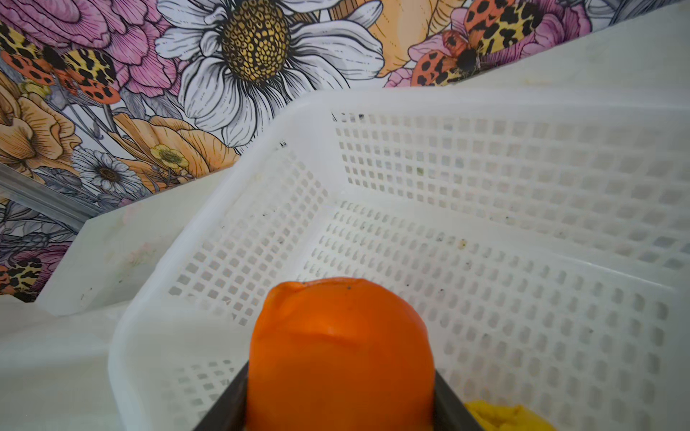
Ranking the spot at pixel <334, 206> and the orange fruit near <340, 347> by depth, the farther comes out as the spot at pixel <334, 206>.
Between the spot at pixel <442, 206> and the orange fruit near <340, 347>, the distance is 0.188 m.
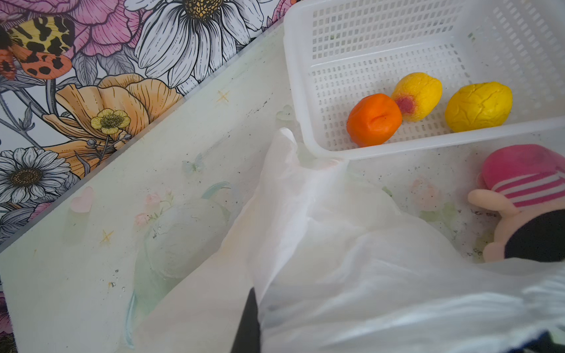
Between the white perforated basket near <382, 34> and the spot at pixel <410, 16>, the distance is 0.047 m.
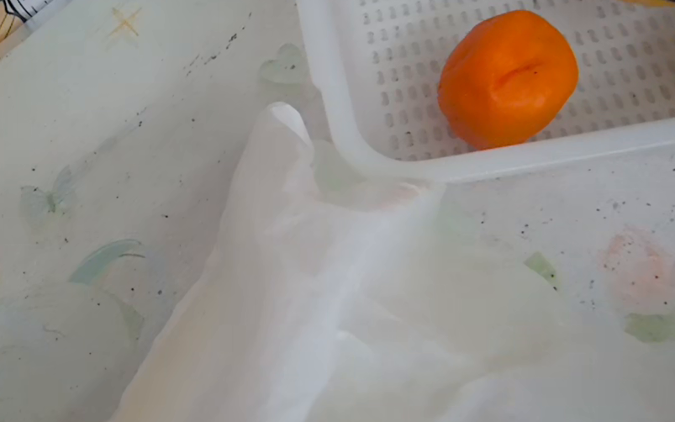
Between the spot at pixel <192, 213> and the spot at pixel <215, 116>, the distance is 0.072 m.
